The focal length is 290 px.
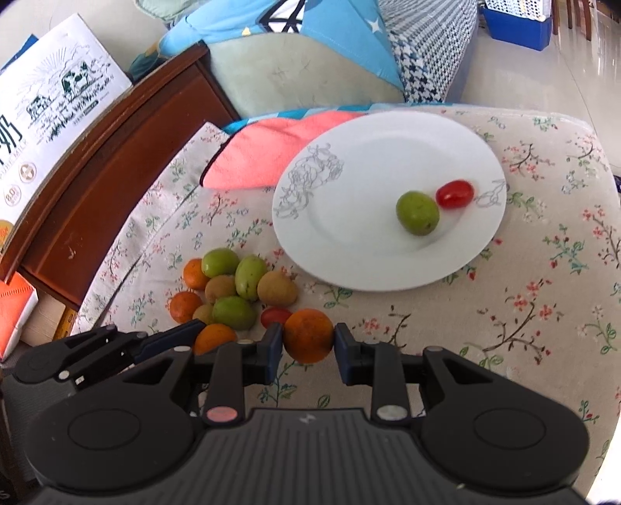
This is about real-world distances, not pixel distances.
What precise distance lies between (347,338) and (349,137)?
236 millimetres

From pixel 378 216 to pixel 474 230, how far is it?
7.9 centimetres

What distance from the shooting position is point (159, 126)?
1.266 ft

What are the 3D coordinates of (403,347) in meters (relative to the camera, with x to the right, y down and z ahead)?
(0.061, 0.054, 0.169)

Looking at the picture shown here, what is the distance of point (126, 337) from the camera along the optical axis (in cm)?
15.8

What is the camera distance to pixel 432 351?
8.5cm

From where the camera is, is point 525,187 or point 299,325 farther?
point 525,187

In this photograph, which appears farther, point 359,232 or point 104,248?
point 104,248

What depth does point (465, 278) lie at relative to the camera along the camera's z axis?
17.7 centimetres

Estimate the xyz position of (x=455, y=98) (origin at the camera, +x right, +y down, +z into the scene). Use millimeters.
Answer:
(400, -435, 610)

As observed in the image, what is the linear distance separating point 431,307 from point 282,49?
39.3cm

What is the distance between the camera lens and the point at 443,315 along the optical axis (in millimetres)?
170

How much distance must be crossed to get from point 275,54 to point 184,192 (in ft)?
0.824

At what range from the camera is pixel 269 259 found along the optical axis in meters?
0.253

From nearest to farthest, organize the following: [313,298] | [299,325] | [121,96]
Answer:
[299,325] < [313,298] < [121,96]

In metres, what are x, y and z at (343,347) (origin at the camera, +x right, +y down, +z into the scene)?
(0.014, 0.033, 0.106)

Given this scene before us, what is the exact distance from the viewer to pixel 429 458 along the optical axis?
4.2 centimetres

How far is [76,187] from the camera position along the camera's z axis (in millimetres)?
303

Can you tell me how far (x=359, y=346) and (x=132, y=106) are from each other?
438mm

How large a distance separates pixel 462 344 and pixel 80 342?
251 mm

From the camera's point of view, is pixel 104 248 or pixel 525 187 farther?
pixel 104 248

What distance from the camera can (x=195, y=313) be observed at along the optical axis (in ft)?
0.738

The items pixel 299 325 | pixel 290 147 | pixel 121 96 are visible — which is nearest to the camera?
pixel 299 325
